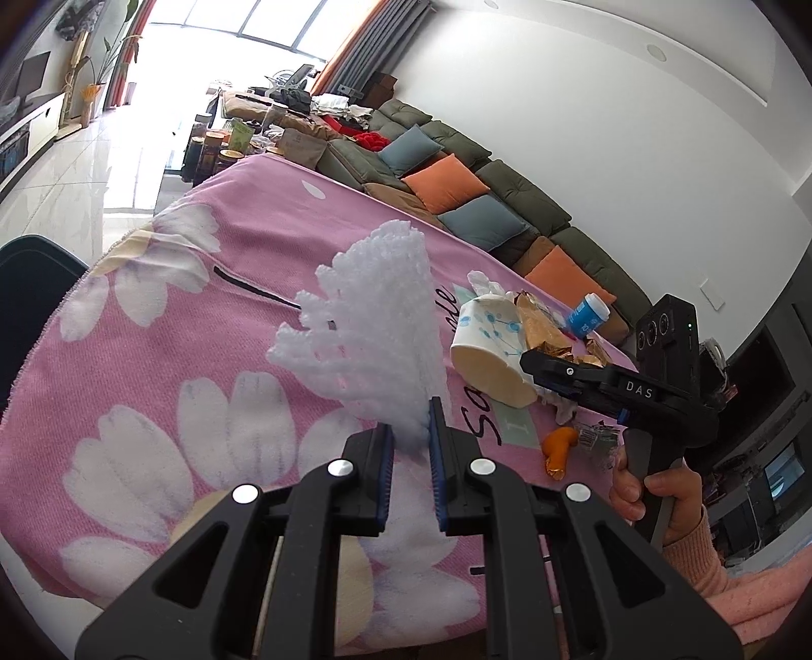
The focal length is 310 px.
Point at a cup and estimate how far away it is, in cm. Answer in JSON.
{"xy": [488, 344], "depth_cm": 23.0}
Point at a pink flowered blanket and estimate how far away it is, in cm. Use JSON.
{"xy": [150, 402], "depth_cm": 9.4}
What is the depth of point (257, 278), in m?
0.178
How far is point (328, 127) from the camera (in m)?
2.018
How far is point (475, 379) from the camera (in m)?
0.237
